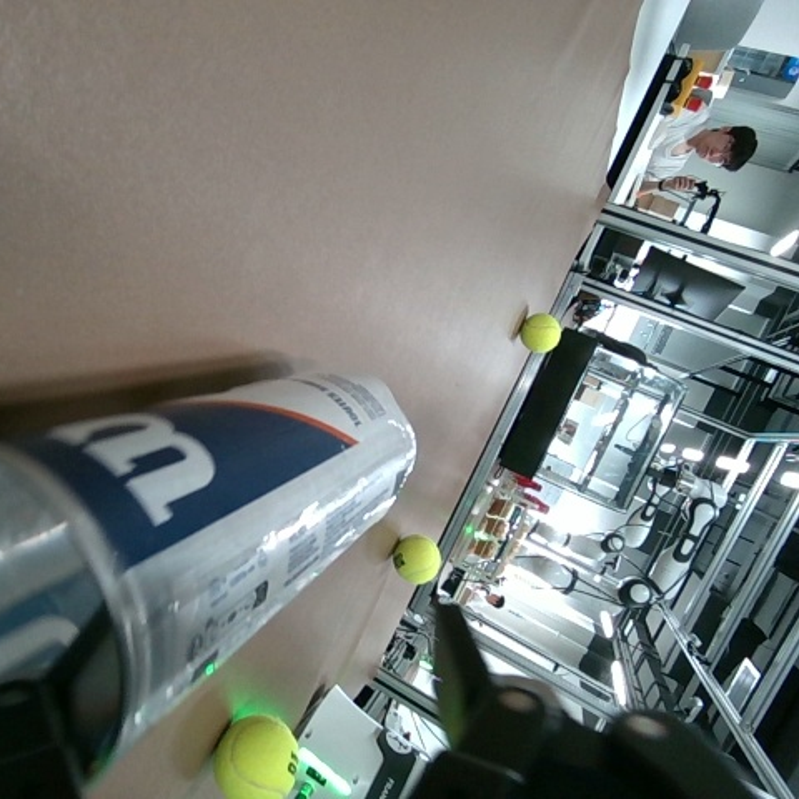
What's the sideways correction so the jaws line up with the ball at pixel (x=255, y=764)?
left: 4.2cm
How deep is the ball at pixel (x=255, y=764) relative to the fingertips, in the gripper's pointing direction?
approx. 29.5cm
In the camera's picture, would you move the gripper up or down to point at the ball at pixel (x=255, y=764)?
down
